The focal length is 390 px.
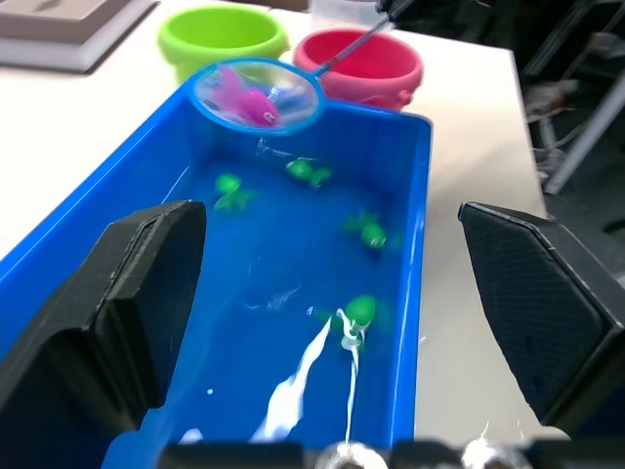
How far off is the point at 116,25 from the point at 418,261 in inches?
20.97

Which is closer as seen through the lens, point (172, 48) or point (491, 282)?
point (491, 282)

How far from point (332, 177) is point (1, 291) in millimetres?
228

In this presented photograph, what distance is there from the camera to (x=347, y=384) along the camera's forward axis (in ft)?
0.701

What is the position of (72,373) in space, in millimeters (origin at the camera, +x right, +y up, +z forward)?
(-35, -20, 55)

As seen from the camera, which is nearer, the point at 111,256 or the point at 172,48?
the point at 111,256

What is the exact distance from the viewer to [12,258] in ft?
0.580

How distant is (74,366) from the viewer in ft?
0.179

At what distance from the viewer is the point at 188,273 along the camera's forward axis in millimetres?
82

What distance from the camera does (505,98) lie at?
19.68 inches

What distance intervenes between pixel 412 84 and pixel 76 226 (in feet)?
0.848

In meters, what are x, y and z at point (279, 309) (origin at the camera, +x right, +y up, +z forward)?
(-0.020, -0.047, 0.241)

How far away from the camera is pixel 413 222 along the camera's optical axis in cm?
21.2

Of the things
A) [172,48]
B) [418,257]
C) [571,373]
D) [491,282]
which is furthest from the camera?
[172,48]

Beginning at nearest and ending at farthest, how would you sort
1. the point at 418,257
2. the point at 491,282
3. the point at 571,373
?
the point at 571,373 < the point at 491,282 < the point at 418,257

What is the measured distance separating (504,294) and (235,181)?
0.852 feet

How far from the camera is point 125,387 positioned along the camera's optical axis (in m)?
0.061

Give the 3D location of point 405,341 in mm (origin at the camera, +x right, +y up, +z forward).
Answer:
(40, -46, 164)

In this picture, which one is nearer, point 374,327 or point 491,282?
point 491,282

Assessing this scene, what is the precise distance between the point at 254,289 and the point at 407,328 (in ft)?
0.378

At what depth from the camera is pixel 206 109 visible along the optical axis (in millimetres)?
242

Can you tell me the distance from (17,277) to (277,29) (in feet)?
0.869

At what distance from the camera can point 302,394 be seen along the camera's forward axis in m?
0.211
